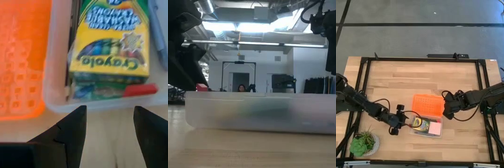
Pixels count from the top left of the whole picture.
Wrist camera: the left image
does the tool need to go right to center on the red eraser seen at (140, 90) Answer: Yes
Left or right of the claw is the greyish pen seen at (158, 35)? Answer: Right, judging by the image.
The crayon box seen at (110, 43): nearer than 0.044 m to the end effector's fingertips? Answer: No
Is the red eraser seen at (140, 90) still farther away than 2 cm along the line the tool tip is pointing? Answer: Yes
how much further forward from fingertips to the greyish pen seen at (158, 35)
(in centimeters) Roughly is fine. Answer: It's 8 cm.
